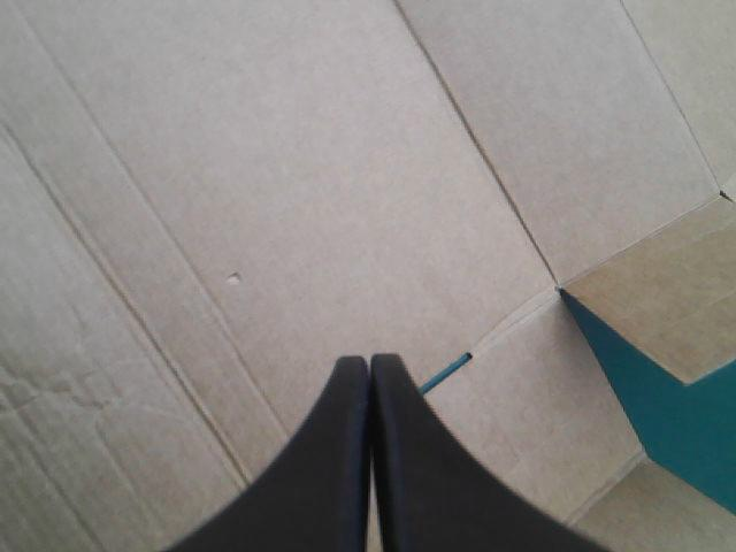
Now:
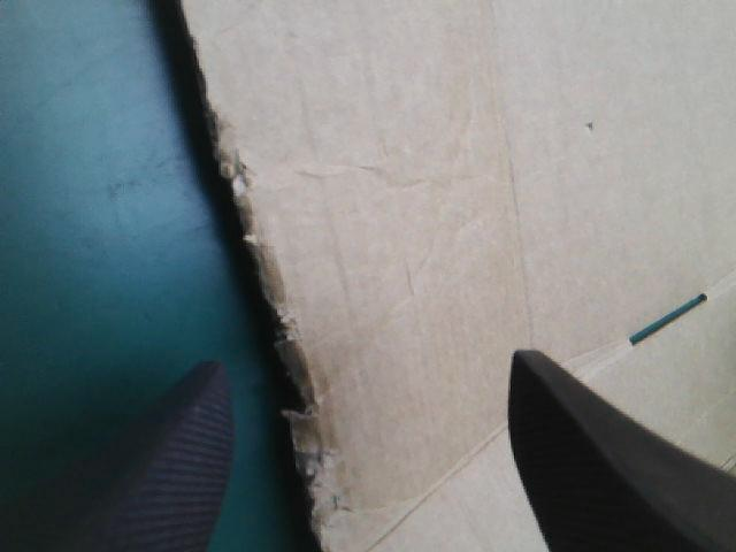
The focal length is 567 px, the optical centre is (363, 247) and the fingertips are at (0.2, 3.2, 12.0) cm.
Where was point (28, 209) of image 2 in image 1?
out of view
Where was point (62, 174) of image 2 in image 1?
out of view
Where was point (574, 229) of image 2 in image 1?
[251, 361]
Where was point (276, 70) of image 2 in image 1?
out of view
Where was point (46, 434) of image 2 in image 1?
out of view
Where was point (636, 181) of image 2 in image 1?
[314, 295]
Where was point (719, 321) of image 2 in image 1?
[503, 370]
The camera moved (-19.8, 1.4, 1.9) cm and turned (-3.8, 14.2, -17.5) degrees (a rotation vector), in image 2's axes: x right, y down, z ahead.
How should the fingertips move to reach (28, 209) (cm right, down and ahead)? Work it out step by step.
Match in image 1: out of view, so can't triangulate
Depth by eye ~ 11.6 cm
Right of the camera = (x - centre x) * depth / focal length = (28 - 363) * 11.6 / 567 = -6.9 cm
Down from the camera = (y - centre y) * depth / focal length = (209 - 247) * 11.6 / 567 = -0.8 cm
Offset = (right, down, depth) - fingertips = (-6.9, -0.8, 11.6) - (0.2, 3.2, 12.0) = (-7.1, -4.0, -0.4) cm
Would closing now pinch that exact spot? no
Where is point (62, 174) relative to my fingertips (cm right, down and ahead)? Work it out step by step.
Match in image 1: out of view, so can't triangulate
Depth by eye ~ 11.8 cm
Right of the camera = (x - centre x) * depth / focal length = (62 - 363) * 11.8 / 567 = -6.3 cm
Down from the camera = (y - centre y) * depth / focal length = (174 - 247) * 11.8 / 567 = -1.5 cm
Offset = (right, down, depth) - fingertips = (-6.3, -1.5, 11.8) - (0.2, 3.2, 12.0) = (-6.5, -4.7, -0.2) cm
Would closing now pinch that exact spot? no
